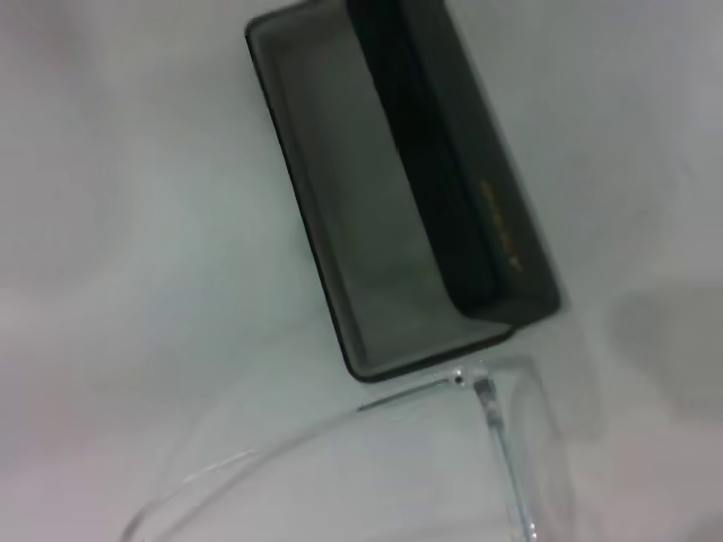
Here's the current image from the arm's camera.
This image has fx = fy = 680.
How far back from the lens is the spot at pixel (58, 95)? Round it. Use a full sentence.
The spot at pixel (58, 95) is at a depth of 0.30 m.
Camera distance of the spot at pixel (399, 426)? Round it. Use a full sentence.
The distance between the lens and the spot at pixel (399, 426) is 0.26 m.
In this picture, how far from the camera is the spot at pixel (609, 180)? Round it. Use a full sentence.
The estimated depth of the spot at pixel (609, 180) from the camera is 0.27 m.
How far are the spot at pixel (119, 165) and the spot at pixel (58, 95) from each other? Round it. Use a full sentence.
From the spot at pixel (119, 165) to the spot at pixel (58, 95) it is 0.05 m.
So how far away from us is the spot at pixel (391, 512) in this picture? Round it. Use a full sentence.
The spot at pixel (391, 512) is at a depth of 0.25 m.
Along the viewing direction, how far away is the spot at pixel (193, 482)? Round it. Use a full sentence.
The distance from the camera to the spot at pixel (193, 482) is 0.26 m.
